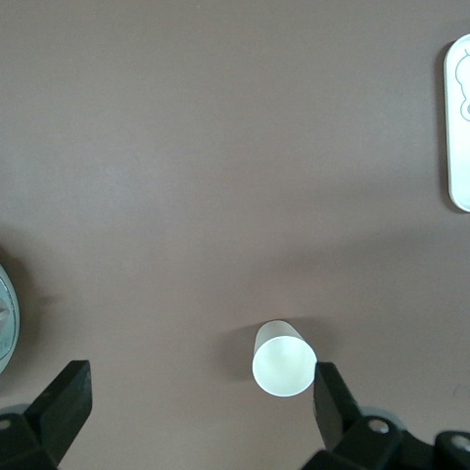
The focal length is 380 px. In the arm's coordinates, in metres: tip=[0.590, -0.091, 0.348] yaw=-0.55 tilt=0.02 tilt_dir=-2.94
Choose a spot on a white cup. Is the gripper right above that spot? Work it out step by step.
White cup: pixel (283, 366)
Going straight down, the gripper lands at: (223, 258)
Error right in the picture ≈ 0.070 m
Error up in the picture ≈ -0.120 m
Picture right, in the arm's axes = (cos(yaw), sin(yaw)) = (cos(-0.55), sin(-0.55)) = (0.853, -0.523)
Picture up, in the arm's axes = (-sin(yaw), cos(yaw)) = (0.523, 0.853)
Move = error right × picture right + error up × picture up = 0.070 × (0.853, -0.523) + (-0.120) × (0.523, 0.853) = (-0.003, -0.139) m
New position = tip + move = (0.590, -0.091) + (-0.003, -0.139) = (0.587, -0.230) m
Distance to move = √((-0.003)² + (-0.139)²) = 0.139 m
Lined up (within 0.02 m)? 0.139 ≥ 0.02, so no
